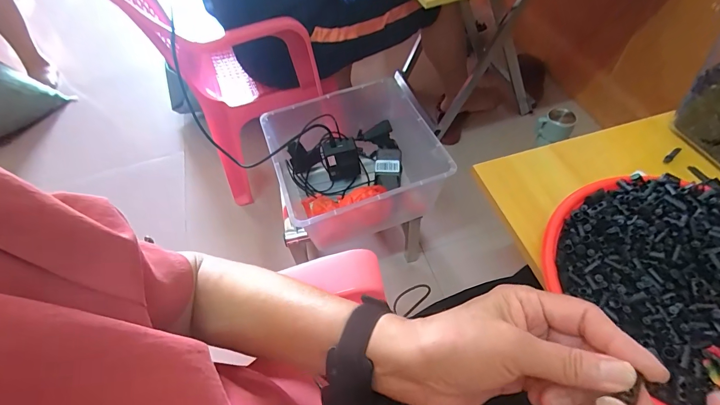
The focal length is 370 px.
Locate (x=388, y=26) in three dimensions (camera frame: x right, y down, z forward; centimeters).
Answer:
(6.5, -40.4, 84.4)

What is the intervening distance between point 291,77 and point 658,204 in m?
0.690

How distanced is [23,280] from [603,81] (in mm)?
1455

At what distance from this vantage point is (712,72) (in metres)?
0.399

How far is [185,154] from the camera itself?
121.9 cm

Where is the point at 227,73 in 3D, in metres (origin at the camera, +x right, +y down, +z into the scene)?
(-0.329, -0.321, 0.915)

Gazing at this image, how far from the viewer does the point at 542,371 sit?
0.193 m

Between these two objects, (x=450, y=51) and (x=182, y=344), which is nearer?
(x=182, y=344)

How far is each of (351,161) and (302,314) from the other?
547mm

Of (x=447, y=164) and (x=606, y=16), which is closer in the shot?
(x=447, y=164)

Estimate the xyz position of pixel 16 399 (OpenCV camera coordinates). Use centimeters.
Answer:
(-14.8, 8.5, 15.9)

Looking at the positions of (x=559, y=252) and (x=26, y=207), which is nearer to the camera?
(x=26, y=207)

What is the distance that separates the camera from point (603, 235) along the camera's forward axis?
343 millimetres

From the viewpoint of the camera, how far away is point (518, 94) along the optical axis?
1.203 metres

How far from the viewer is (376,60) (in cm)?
140.9

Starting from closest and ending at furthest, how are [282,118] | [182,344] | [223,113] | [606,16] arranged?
[182,344] < [282,118] < [223,113] < [606,16]

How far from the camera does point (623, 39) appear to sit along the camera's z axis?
104.7 centimetres

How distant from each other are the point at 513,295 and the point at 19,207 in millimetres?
273

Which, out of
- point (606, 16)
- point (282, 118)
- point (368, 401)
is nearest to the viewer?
point (368, 401)

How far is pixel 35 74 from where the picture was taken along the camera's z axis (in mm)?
1441

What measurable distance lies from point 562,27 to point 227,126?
106.4 centimetres

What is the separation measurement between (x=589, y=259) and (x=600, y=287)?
0.026 meters

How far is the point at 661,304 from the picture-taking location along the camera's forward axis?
0.316 metres
